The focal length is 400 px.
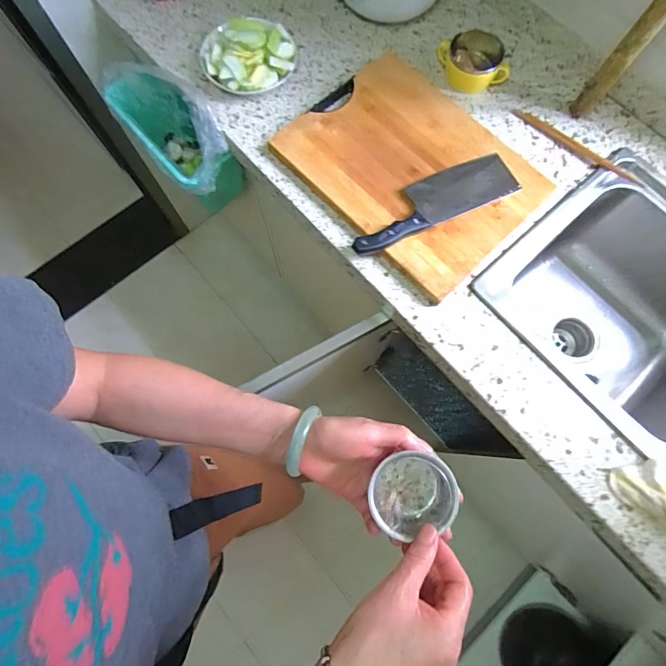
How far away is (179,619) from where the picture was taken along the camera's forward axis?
0.420 m

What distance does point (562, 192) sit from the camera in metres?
0.683

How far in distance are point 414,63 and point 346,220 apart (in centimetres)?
36.6

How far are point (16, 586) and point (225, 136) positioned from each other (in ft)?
2.186

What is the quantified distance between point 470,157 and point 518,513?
3.463 feet

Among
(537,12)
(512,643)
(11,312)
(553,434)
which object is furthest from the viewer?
(512,643)

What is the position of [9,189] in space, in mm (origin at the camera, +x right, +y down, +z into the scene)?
(-1275, -566, 1562)

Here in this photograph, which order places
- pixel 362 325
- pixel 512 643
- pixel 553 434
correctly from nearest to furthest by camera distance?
pixel 553 434
pixel 362 325
pixel 512 643

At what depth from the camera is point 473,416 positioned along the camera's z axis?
1.205 meters

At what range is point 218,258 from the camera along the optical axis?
4.794 ft

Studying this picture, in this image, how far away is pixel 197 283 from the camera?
147.5cm

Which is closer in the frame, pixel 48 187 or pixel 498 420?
pixel 498 420

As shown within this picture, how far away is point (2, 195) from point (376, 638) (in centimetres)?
196.4

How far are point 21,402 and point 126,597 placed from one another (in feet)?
0.515

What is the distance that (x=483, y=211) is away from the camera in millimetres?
634

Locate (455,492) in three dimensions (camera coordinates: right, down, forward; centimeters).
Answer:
(10.4, 13.6, 33.8)

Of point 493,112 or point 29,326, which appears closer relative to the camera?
point 29,326

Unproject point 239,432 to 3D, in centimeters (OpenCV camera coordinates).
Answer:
(-8.8, 9.4, 37.4)

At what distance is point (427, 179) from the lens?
2.129 ft

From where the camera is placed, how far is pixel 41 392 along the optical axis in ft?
0.924

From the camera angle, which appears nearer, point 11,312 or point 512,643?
point 11,312

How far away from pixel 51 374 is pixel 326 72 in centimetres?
70.8

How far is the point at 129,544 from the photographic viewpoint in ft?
1.016
